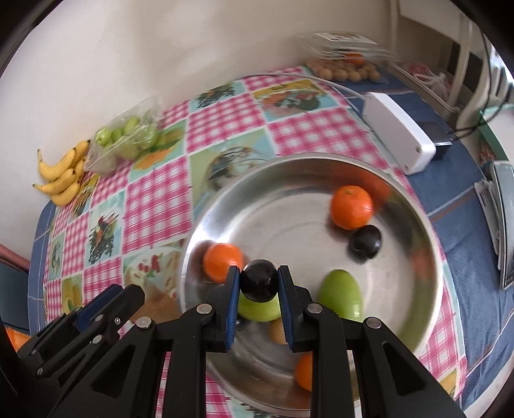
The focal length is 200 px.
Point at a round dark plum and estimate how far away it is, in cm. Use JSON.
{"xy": [259, 280], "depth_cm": 11.3}
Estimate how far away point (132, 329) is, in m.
0.061
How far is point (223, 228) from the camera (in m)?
0.196
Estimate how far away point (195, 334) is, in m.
0.064
